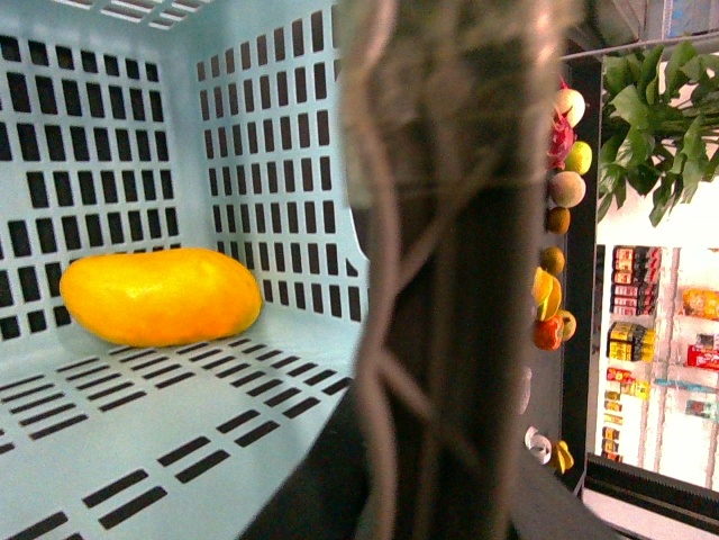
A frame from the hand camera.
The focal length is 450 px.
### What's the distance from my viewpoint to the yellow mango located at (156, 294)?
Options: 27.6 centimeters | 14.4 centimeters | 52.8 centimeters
27.6 centimeters

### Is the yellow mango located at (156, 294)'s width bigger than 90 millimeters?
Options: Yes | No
No

